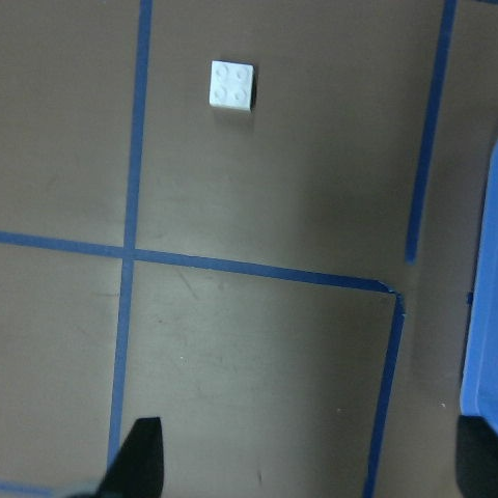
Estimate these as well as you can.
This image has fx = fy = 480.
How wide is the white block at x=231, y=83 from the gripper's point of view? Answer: Approx. 3.0 cm
